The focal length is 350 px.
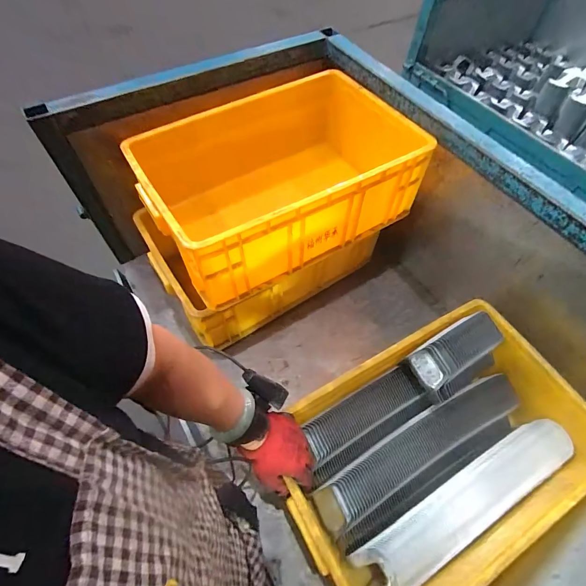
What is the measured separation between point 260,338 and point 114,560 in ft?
2.068

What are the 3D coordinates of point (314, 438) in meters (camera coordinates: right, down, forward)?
(0.039, 0.260, 0.623)

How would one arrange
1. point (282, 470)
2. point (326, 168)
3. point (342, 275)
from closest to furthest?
point (282, 470) → point (326, 168) → point (342, 275)

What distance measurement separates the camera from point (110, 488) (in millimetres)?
189

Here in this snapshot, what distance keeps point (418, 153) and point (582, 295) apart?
35.7 centimetres

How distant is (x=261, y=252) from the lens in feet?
1.944

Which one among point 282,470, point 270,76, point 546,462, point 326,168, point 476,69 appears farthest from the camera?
point 476,69

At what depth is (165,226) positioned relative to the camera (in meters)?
0.545

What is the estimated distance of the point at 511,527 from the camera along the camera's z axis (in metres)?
0.517

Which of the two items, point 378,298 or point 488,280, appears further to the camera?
point 378,298

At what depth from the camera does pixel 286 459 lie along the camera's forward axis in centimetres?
48.6

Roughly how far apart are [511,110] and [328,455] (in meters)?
1.053

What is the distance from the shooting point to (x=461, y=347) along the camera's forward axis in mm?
631

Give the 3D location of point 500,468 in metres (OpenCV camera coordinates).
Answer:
(0.348, 0.295, 0.585)

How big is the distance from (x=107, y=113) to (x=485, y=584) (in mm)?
897

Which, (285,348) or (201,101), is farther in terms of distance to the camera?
(285,348)

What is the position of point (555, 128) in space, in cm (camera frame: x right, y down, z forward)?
(72.2, -45.3, 95.8)

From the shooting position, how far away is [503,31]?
1.092 metres

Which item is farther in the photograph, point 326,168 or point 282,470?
point 326,168

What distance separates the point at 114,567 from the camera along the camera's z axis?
0.567 feet

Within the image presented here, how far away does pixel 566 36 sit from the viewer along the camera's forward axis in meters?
1.157

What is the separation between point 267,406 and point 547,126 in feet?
3.531

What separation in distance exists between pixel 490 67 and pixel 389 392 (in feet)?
3.520
